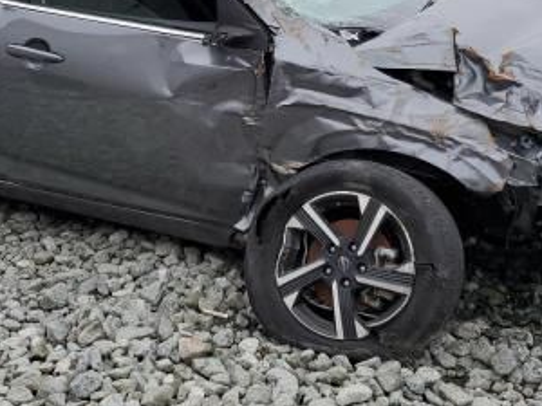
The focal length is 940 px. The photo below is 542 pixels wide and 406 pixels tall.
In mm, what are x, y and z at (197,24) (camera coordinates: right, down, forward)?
(-275, -672, 3492)

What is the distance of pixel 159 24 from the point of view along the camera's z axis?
356 cm

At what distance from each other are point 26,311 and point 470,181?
1768 millimetres

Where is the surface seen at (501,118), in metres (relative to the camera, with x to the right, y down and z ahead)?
(0.75, -0.28, 3.10)

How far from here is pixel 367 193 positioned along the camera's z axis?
10.3ft

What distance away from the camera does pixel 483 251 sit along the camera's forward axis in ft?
13.1

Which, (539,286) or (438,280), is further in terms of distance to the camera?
(539,286)

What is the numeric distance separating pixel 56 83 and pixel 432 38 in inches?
58.7

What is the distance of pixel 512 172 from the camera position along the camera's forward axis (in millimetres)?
3061

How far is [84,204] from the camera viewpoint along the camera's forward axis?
3888mm

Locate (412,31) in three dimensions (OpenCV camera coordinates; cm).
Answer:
(51, -62, 339)

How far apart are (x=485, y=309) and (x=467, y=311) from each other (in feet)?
0.28

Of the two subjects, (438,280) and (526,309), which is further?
(526,309)

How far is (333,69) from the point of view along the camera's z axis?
3256mm

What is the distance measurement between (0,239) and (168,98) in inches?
49.3

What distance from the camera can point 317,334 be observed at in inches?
131

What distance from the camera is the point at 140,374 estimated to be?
3.23m

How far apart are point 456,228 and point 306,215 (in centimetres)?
50

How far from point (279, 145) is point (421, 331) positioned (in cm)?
81

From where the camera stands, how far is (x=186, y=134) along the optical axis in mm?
3523

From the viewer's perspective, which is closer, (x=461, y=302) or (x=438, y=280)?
(x=438, y=280)
